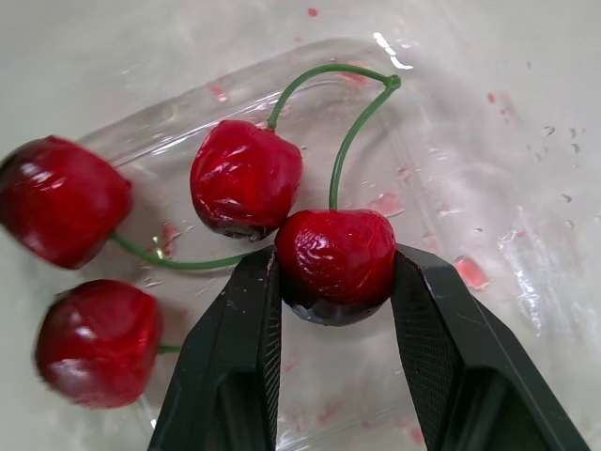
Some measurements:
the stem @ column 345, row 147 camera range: 4 in.
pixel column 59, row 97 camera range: 4 in.
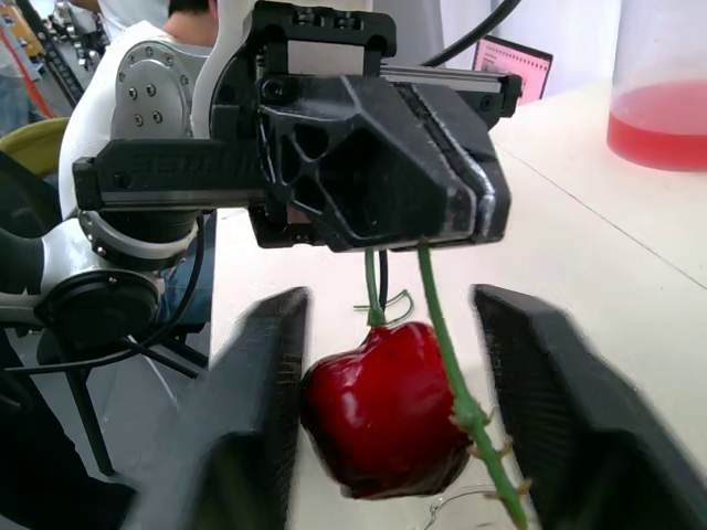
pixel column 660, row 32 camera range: 16 in.
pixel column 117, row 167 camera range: 4 in.
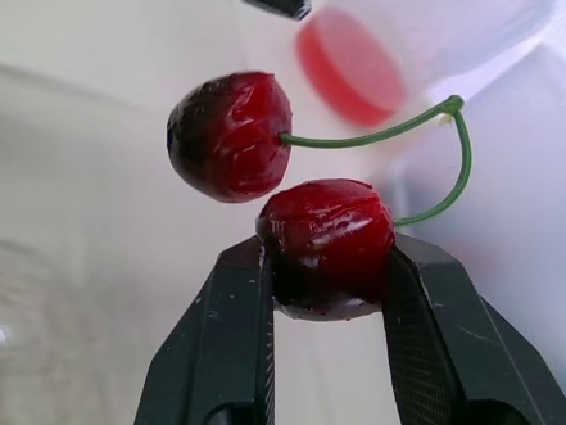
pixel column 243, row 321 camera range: 3 in.
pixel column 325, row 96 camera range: 23 in.
